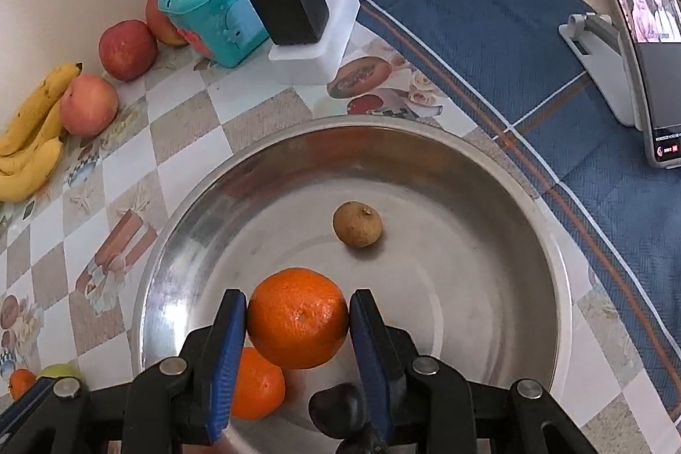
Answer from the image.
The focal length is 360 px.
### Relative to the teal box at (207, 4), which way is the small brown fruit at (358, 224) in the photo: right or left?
Right

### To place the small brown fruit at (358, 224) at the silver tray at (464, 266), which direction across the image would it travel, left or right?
Right

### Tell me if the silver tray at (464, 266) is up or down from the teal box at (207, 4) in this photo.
Down

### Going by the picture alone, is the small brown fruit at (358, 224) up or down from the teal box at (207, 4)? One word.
Down

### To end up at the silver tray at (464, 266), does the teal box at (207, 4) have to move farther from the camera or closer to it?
Closer

